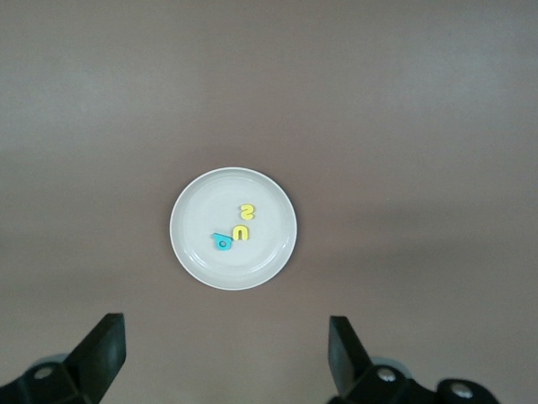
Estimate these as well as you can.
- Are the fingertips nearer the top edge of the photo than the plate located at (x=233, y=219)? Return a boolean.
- False.
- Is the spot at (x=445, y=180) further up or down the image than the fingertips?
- The spot at (x=445, y=180) is further up in the image.
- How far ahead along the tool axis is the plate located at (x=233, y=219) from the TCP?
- It's 396 millimetres.
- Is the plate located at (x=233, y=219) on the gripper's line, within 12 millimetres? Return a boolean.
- False
